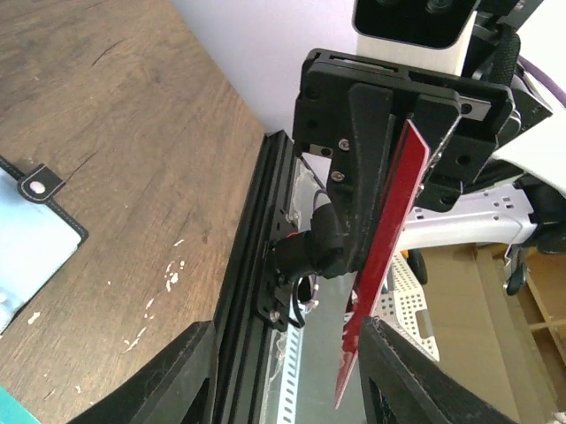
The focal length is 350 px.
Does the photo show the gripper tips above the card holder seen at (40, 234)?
No.
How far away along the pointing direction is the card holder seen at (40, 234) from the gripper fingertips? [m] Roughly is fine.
Around 0.15 m.
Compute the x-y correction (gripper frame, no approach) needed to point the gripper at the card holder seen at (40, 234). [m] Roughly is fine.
0.18 m to the left / 0.05 m down.
